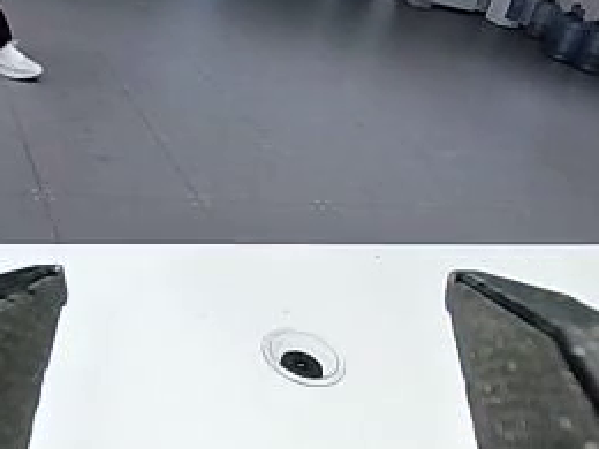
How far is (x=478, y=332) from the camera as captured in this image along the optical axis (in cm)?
9.0

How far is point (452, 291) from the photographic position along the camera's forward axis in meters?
0.098

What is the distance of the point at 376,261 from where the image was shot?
617mm

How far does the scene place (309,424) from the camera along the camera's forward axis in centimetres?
41.7

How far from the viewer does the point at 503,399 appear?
8.2cm

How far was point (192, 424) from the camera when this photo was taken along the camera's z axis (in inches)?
15.22

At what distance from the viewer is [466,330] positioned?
9.4 cm

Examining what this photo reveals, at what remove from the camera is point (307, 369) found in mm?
460

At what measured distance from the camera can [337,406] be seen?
1.441ft
